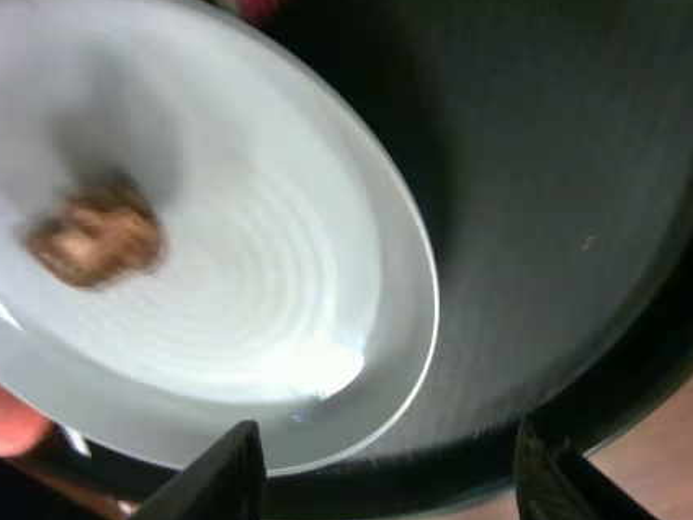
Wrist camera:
Input: Project the fingertip-to-plate at (247, 309) vector onto the approach axis: how long is it? (Unit: centimetres)
Output: about 10.3 centimetres
Input: Figure out whether the plate at (247, 309) lies left or right of the hand.
Output: left
